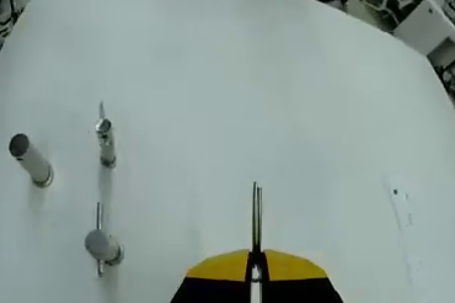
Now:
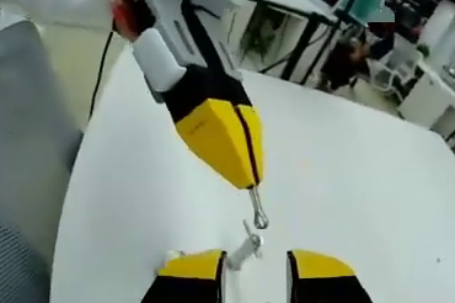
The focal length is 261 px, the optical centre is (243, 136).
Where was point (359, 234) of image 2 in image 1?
[287, 139]
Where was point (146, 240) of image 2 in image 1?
[30, 133]
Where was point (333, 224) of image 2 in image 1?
[251, 122]
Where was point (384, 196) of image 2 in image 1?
[335, 100]
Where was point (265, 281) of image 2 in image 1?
[141, 180]
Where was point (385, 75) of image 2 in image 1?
out of view
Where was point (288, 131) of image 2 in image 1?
[219, 18]
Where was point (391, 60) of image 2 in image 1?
out of view
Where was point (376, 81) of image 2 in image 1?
out of view
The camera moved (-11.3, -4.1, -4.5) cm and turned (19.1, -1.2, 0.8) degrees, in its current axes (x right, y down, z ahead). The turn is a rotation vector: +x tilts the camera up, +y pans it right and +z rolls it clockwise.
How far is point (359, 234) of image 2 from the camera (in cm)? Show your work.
Match in image 1: (287, 139)
Lens distortion: too large to triangulate
Estimated depth ≈ 34.6 cm
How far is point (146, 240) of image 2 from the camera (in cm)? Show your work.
Match in image 1: (30, 133)
Lens distortion: too large to triangulate
Estimated depth ≈ 23.7 cm
